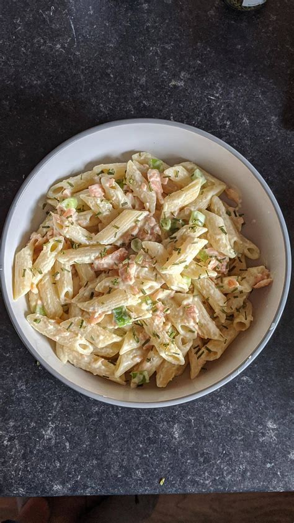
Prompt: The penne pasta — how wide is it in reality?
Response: 180 mm

